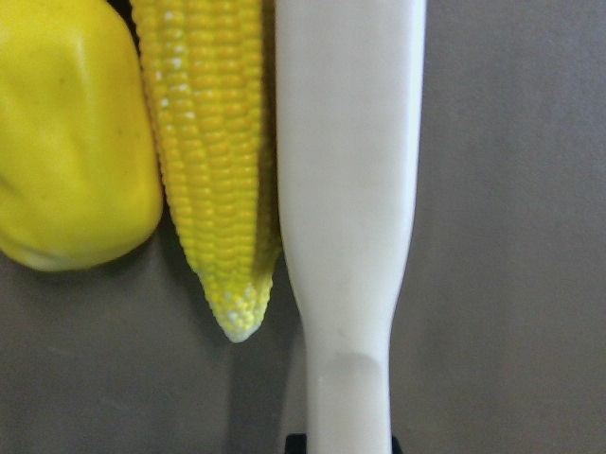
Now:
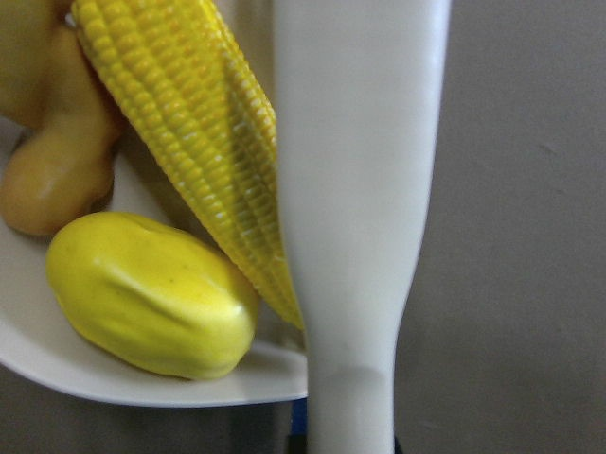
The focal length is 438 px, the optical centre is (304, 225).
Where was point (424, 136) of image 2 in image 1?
moved
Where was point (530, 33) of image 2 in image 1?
out of view
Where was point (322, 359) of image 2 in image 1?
moved
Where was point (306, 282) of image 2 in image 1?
moved
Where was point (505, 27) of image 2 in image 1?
out of view
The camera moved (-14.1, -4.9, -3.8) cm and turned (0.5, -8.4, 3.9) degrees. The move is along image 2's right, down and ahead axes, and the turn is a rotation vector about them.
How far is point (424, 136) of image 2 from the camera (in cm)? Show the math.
Same point in image 1: it moved, so can't triangulate
Depth ≈ 11.5 cm
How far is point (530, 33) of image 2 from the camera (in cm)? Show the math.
Same point in image 1: out of view, so can't triangulate
Depth ≈ 19.7 cm
